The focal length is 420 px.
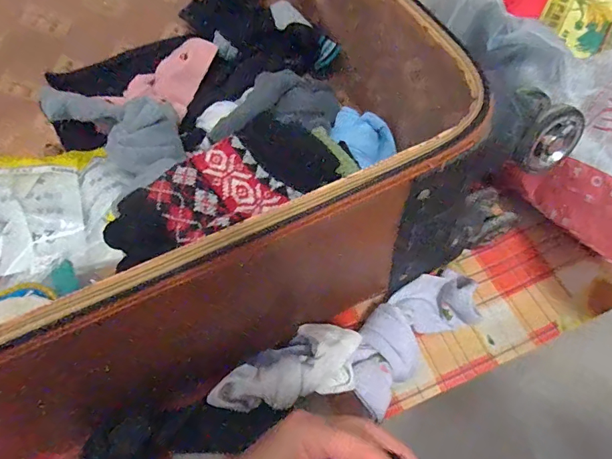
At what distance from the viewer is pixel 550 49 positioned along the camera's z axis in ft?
0.986

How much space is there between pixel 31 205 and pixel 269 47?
0.298 metres

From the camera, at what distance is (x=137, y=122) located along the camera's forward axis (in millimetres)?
410

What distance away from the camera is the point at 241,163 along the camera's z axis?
31.6 centimetres

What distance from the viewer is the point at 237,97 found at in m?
0.491

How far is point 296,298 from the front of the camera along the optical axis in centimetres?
35.6

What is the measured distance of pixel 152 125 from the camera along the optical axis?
41.7 centimetres

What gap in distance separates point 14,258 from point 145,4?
0.994 ft

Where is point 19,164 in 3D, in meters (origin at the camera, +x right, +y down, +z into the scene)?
(-0.295, -0.066, 0.440)

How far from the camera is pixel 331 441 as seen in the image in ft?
0.790

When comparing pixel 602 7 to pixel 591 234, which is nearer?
pixel 591 234

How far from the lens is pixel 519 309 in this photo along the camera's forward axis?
41.4 centimetres

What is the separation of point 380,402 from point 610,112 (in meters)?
0.301

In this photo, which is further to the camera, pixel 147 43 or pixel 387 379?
pixel 147 43

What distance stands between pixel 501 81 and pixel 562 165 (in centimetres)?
9.7

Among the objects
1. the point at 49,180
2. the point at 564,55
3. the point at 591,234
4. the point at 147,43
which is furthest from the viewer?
the point at 147,43

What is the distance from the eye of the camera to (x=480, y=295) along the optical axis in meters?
0.428

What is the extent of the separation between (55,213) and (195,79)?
0.209 metres

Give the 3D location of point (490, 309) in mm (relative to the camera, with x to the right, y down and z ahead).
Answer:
(187, 81, 419)

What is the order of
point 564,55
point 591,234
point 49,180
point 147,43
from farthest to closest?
1. point 147,43
2. point 49,180
3. point 591,234
4. point 564,55

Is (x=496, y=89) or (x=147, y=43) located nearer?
(x=496, y=89)

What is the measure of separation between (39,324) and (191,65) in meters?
0.363

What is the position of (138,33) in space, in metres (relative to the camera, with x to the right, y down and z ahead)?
(-0.196, -0.230, 0.496)
